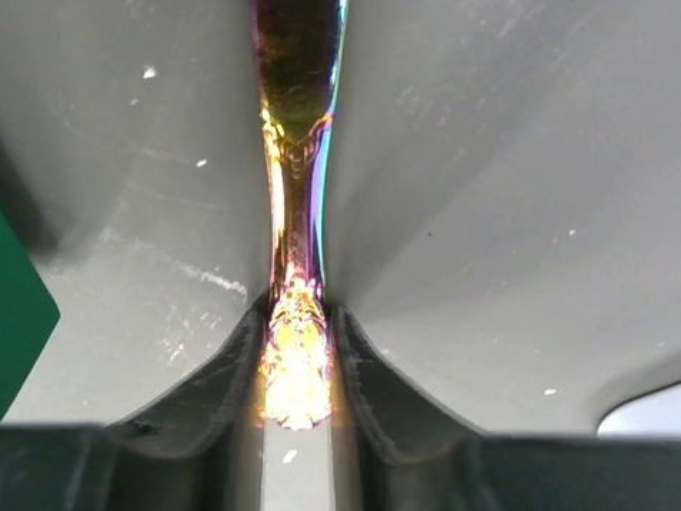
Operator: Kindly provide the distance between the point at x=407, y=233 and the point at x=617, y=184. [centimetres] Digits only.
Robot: 4.6
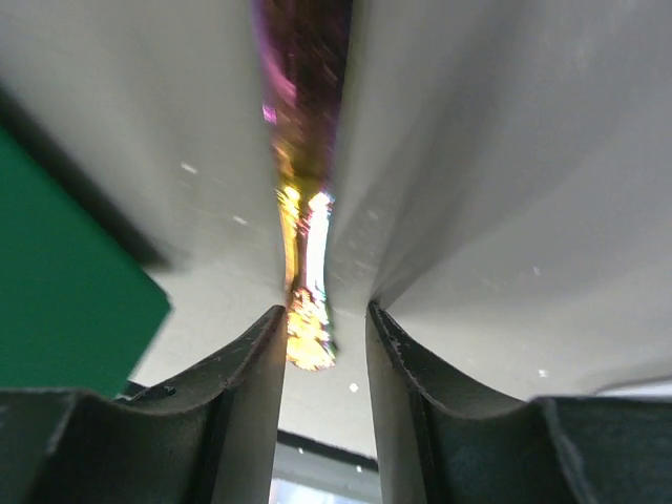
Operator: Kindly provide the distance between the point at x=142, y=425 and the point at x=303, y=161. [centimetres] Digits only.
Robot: 7.1
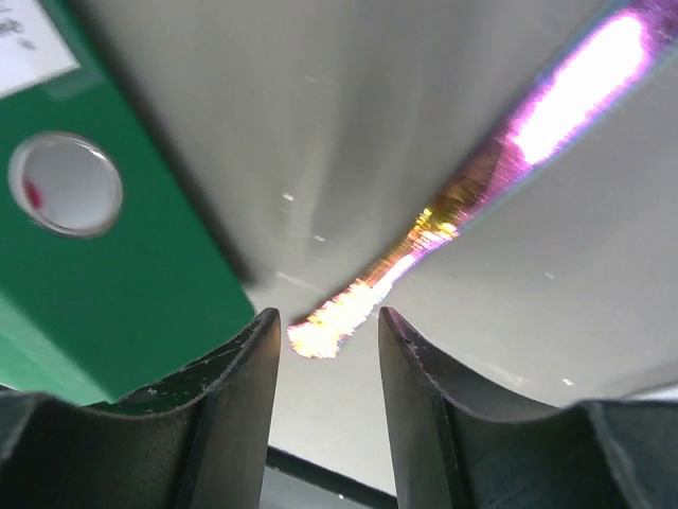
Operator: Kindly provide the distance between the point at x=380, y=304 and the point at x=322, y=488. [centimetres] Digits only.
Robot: 23.3
